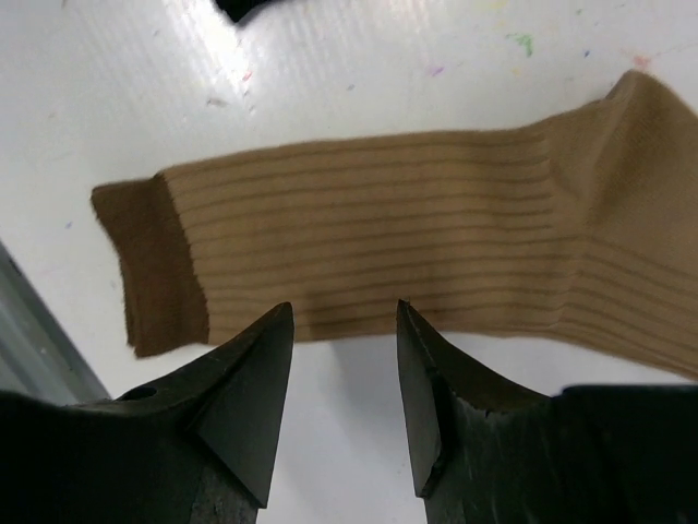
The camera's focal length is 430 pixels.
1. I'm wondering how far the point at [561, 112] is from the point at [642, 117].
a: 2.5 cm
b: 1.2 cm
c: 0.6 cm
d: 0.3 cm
a
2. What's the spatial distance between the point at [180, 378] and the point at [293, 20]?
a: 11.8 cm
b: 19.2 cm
a
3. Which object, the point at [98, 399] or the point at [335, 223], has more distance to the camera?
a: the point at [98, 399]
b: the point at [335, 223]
a
